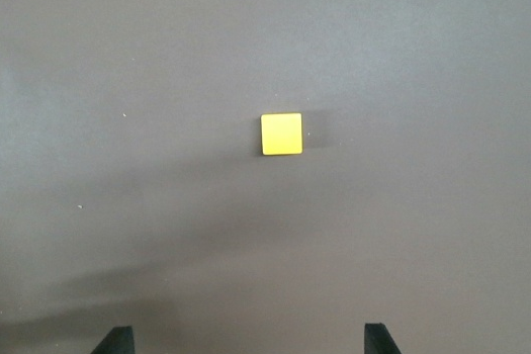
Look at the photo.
Q1. up/down in my cam frame to face the block
A1. up

Q2. My fingers vs the block: how far apart, left to right? Use cm.
A2. right by 2.0 centimeters

Q3. Checking: how far is the block from my camera right now? Use cm.
A3. about 49.2 centimeters

